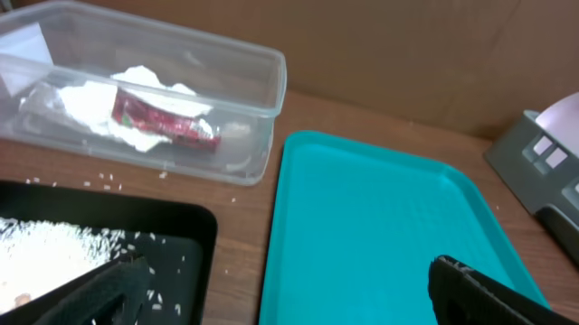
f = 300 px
<question>What distance lies between the black tray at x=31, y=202 and the tips of the gripper? Give it in inches.</question>
<answer>About 10.6 inches</answer>
